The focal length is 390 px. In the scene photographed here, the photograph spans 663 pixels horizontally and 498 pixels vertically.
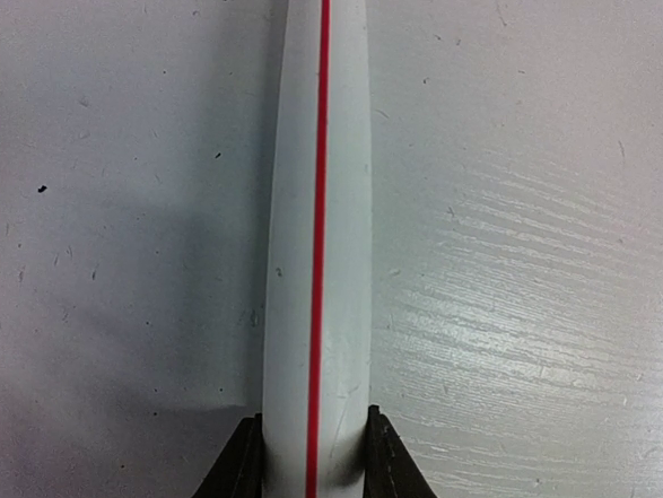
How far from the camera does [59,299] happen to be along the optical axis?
104mm

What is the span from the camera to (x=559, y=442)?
0.315 feet

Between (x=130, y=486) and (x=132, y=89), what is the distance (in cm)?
13.5

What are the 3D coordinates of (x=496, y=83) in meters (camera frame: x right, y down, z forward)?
(0.058, -0.057, 0.117)

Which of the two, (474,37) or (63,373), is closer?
(63,373)

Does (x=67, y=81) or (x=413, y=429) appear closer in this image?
(x=413, y=429)

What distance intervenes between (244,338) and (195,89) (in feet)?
0.271

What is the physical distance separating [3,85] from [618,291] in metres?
0.264

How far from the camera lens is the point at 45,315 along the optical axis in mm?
103

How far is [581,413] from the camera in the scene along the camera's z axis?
0.097 m

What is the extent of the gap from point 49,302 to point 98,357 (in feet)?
0.090

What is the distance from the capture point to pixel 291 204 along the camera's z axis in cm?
10.5

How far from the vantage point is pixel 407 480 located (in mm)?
64

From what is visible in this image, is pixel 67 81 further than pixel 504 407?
Yes

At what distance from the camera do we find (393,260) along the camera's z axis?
0.349 ft

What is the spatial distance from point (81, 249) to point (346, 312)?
87 mm

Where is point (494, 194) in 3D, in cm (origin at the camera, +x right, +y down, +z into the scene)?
(5.0, -1.6, 11.0)

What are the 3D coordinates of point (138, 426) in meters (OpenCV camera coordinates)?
(-0.058, 0.054, 0.098)

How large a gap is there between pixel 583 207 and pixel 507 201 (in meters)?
0.030

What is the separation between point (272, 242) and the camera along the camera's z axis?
10.5 centimetres

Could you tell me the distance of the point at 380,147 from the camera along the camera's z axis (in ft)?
0.368
